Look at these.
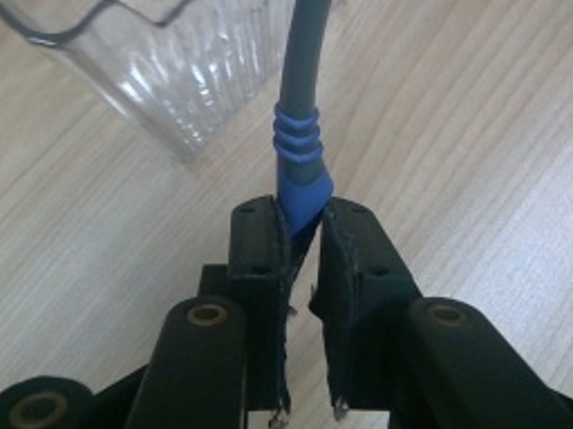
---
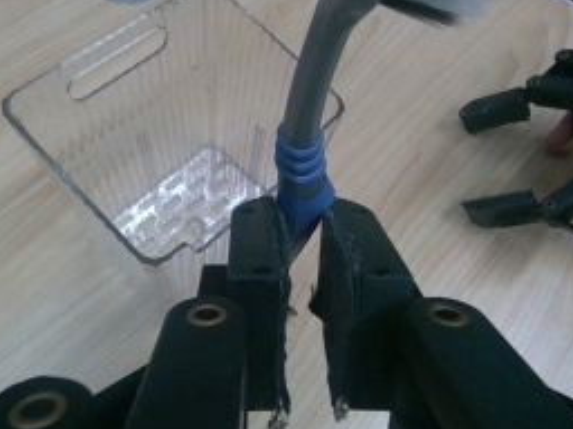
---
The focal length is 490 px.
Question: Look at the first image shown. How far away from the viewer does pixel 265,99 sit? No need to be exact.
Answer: ~19 centimetres

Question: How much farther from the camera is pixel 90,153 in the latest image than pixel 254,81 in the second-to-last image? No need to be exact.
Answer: 5 centimetres

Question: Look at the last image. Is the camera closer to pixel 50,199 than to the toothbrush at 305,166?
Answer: No

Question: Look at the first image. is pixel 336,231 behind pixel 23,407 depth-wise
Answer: Yes

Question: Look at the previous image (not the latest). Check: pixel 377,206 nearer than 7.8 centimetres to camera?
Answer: No

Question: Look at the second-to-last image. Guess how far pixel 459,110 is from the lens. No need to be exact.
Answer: ~19 centimetres

